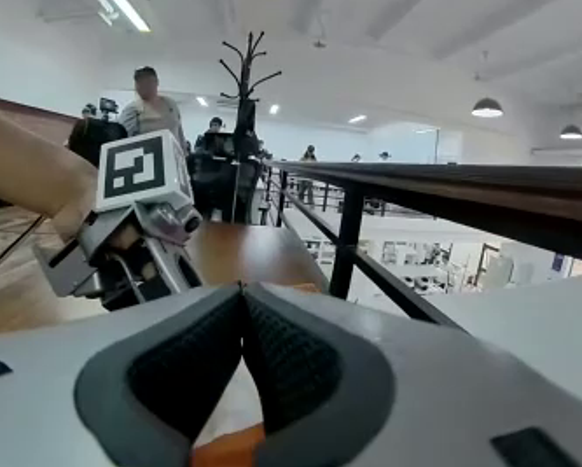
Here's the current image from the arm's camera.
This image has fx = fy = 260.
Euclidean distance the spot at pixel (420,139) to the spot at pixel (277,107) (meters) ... 3.93
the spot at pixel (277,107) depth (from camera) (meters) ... 5.19
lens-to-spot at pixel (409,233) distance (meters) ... 5.10
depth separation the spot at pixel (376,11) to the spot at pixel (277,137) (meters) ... 1.96
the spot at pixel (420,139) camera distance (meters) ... 6.45
